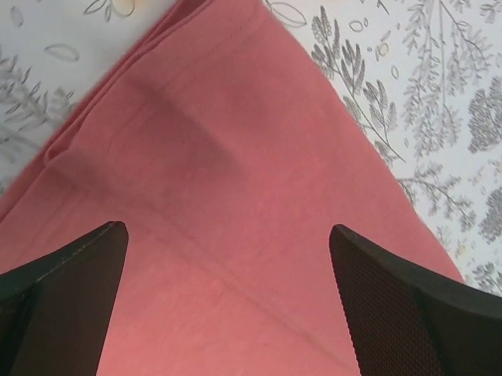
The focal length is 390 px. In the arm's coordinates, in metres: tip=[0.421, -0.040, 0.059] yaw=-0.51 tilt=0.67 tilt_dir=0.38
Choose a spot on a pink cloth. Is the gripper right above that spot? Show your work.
Pink cloth: pixel (214, 142)
Spot straight below the gripper: (184, 191)
Error right in the image ≈ 0.016 m
Error up in the image ≈ 0.023 m
Image right, in the arm's axes = (cos(yaw), sin(yaw)) = (cos(-0.51), sin(-0.51)) = (0.873, -0.488)
Image up, in the arm's axes = (-sin(yaw), cos(yaw)) = (0.488, 0.873)
Move = error right × image right + error up × image up = 0.016 × (0.873, -0.488) + 0.023 × (0.488, 0.873) = (0.025, 0.012) m
Target = tip + move = (0.421, -0.040) + (0.025, 0.012) = (0.446, -0.028) m
Distance to move = √(0.025² + 0.012²) = 0.028 m
Lined up (within 0.02 m)? 0.028 ≥ 0.02, so no
